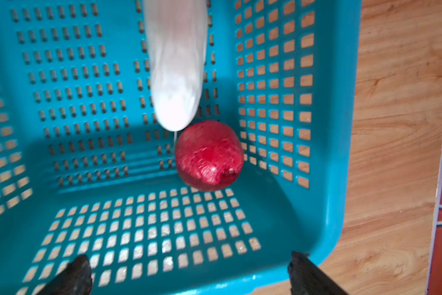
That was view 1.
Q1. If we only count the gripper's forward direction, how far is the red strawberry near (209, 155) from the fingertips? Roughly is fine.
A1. 3 in.

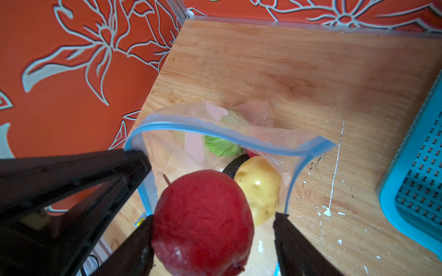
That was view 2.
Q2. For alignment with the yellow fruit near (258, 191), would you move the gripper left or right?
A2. Right.

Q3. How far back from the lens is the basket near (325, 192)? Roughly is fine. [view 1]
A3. 5 in.

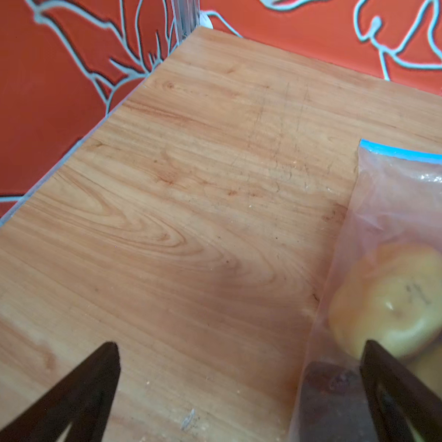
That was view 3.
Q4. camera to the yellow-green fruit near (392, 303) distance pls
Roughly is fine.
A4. 6 in.

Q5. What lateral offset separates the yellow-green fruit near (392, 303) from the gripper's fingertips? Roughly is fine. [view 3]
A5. 4 in to the right.

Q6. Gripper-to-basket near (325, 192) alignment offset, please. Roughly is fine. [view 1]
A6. 3 in to the right, 0 in up.

